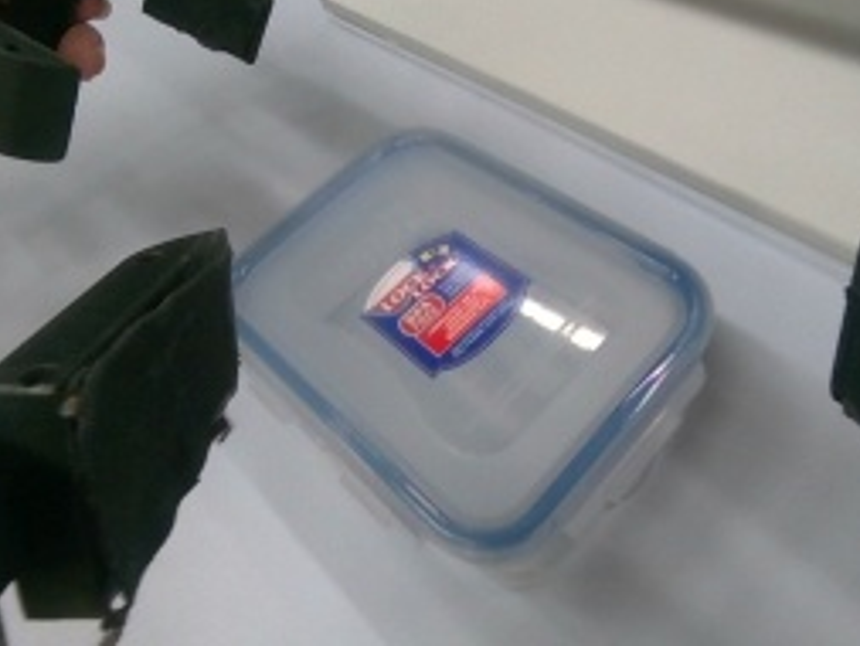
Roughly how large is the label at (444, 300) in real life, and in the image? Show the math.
Actual span ≈ 3.4 cm
Edge pixels: (404, 348), (485, 252)
Span in the image = sqrt((485 - 404)^2 + (348 - 252)^2) = 126 px
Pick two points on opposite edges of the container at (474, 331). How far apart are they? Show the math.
Actual span ≈ 9.2 cm
Edge pixels: (347, 463), (590, 211)
Span in the image = sqrt((590 - 347)^2 + (463 - 211)^2) = 350 px
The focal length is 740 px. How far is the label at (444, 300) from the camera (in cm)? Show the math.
Distance from the camera = focal length * actual span / span in the image = 740 * 3.4 / 126 = 20.0 cm
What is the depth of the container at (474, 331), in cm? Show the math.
Distance from the camera = focal length * actual span / span in the image = 740 * 9.2 / 350 = 19.5 cm
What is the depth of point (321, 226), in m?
0.224
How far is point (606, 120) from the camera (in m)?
0.277
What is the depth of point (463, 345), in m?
0.185
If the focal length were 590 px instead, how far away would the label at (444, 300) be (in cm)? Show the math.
Distance from the camera = focal length * actual span / span in the image = 590 * 3.4 / 126 = 15.9 cm
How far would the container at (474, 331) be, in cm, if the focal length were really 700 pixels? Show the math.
Distance from the camera = focal length * actual span / span in the image = 700 * 9.2 / 350 = 18.4 cm
